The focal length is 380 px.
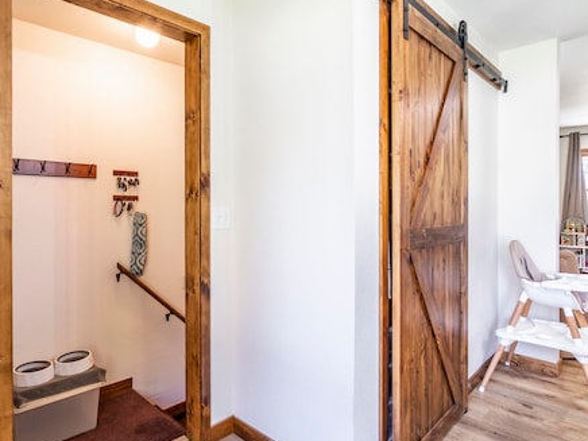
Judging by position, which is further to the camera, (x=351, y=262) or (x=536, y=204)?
(x=536, y=204)

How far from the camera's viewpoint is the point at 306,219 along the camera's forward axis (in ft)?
5.87

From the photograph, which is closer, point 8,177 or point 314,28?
point 8,177

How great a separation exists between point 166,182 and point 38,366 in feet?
5.09

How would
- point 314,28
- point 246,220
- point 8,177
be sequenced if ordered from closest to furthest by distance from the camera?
point 8,177 → point 314,28 → point 246,220

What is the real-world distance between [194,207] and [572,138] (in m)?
7.21

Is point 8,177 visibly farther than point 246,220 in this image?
No

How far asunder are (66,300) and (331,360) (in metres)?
1.89

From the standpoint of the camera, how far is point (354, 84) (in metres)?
1.61

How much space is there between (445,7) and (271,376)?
2.37m

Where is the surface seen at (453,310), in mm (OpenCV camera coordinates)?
(921, 523, 2367)

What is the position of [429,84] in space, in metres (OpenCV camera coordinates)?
(0.70, -0.72, 2.06)

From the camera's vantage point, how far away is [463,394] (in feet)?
8.07

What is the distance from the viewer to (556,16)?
2698 millimetres

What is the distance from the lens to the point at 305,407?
71.7 inches

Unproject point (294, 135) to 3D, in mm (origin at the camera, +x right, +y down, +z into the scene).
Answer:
(-3, -406, 1815)

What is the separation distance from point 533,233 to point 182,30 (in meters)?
2.98

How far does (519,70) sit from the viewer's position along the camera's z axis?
10.6ft

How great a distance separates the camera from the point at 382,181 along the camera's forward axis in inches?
70.8

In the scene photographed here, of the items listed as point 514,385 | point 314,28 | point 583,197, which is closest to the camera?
point 314,28

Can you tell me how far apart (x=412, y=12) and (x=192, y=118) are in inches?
46.7

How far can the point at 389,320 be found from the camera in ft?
6.17

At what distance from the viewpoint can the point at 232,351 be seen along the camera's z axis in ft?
7.09
